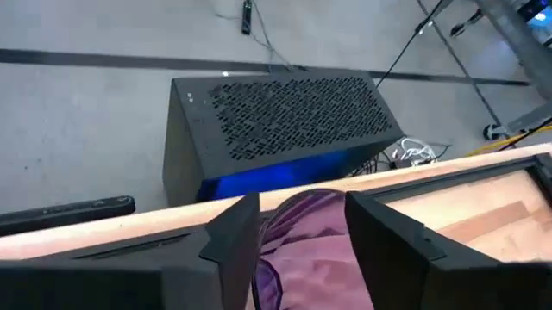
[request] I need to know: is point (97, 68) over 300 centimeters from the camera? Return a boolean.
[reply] false
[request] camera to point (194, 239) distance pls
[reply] 6.6 centimeters
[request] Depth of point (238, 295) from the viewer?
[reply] 7.3 centimeters
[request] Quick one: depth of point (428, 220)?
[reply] 39.3 centimeters
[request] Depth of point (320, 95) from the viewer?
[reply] 74.9 centimeters
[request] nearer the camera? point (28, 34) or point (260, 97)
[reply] point (260, 97)
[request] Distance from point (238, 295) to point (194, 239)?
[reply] 2.0 centimeters
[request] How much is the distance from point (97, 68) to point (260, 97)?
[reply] 89.4 centimeters
